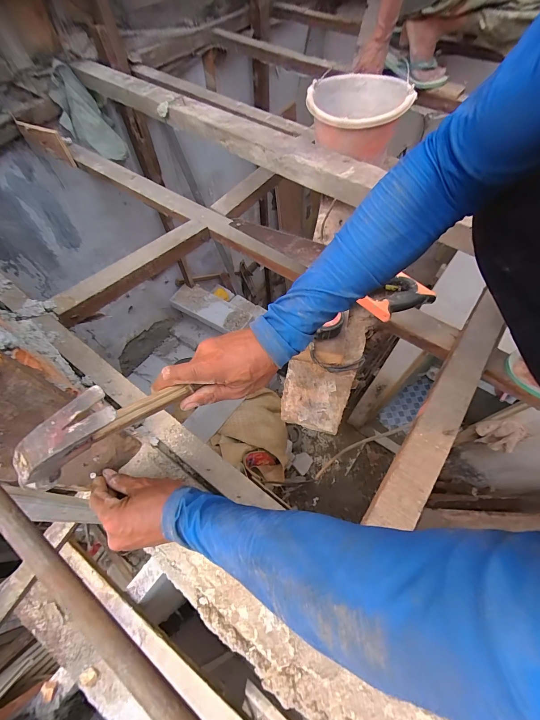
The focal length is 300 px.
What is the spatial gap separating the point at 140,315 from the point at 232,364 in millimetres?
2005

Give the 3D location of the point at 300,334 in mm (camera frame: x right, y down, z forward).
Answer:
(34, -28, 338)

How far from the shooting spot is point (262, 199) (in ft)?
2.914

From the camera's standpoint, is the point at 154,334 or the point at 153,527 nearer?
the point at 153,527

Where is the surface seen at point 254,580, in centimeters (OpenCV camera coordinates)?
(-1.3, 17.5, 23.9)

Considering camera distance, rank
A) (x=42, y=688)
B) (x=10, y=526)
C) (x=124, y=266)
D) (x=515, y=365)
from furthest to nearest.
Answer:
(x=42, y=688) → (x=124, y=266) → (x=515, y=365) → (x=10, y=526)

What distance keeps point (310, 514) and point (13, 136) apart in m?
1.491

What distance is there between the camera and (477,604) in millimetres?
136

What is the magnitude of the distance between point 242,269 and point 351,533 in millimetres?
2650

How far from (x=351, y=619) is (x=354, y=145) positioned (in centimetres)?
77.9

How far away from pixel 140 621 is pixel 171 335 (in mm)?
1734

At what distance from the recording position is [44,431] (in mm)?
208

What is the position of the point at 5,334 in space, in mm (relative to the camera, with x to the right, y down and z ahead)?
(-247, -24, 281)

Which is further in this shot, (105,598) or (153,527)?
(105,598)

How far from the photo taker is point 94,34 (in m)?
1.030

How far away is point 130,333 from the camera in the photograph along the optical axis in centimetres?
211.7

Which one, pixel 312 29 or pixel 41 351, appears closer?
pixel 41 351

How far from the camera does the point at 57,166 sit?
1.200m

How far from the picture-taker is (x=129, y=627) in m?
1.066

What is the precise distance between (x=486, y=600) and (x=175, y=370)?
276 mm

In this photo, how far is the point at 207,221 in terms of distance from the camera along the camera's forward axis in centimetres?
80.3

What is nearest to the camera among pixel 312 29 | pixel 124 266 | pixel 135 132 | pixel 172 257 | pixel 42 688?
pixel 124 266

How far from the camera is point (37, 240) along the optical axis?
1332 millimetres
